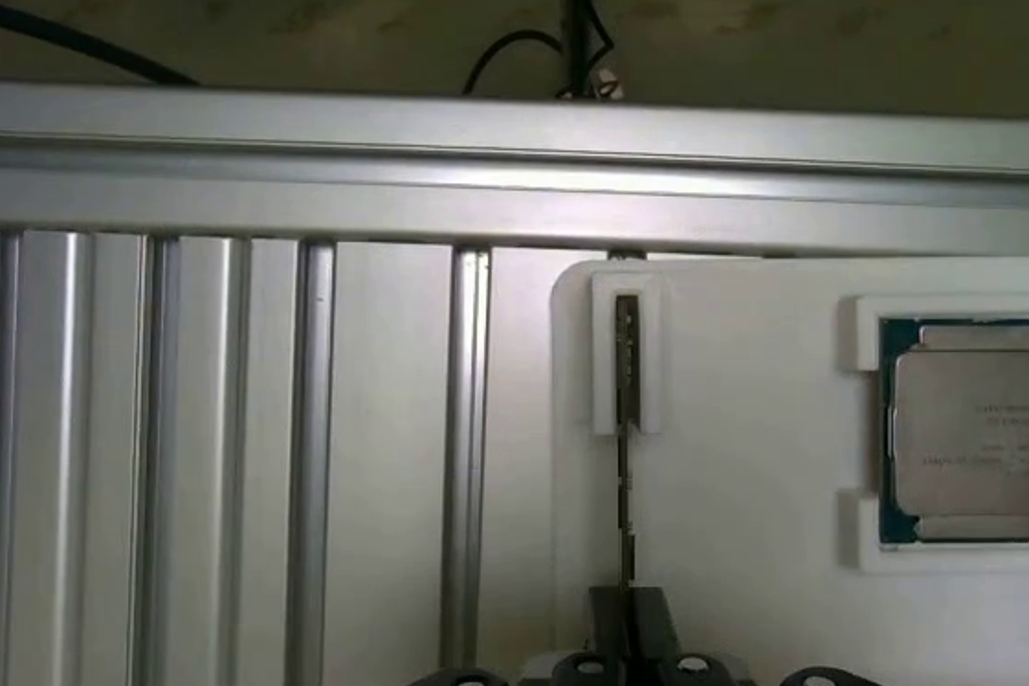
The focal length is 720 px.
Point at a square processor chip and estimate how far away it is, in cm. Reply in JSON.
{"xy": [980, 393], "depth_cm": 16.4}
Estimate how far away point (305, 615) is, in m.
0.18
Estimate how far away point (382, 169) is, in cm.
18.7
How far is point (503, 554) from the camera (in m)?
0.18
